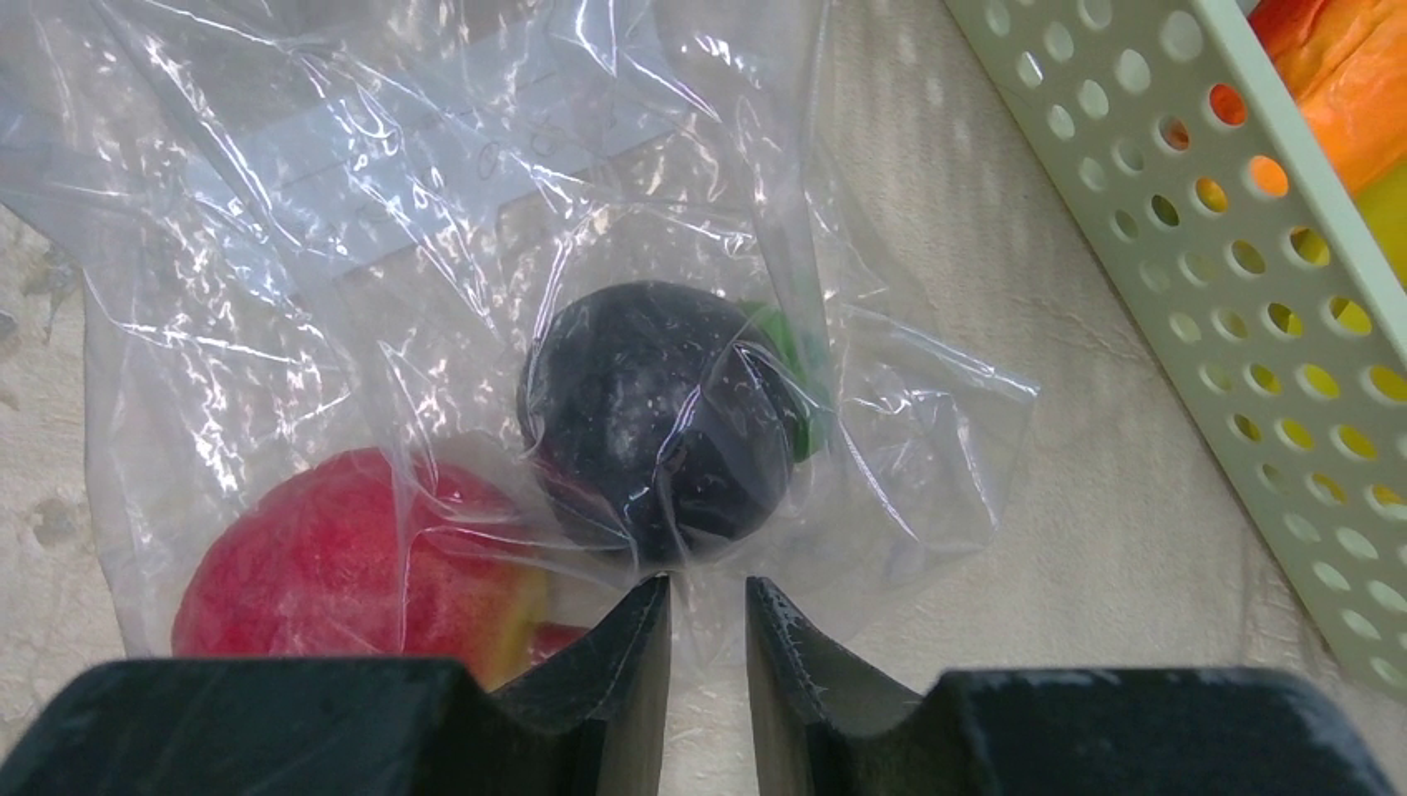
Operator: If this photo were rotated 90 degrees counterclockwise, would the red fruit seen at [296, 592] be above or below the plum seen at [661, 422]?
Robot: Below.
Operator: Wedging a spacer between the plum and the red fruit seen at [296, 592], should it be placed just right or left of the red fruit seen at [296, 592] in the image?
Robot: Right.
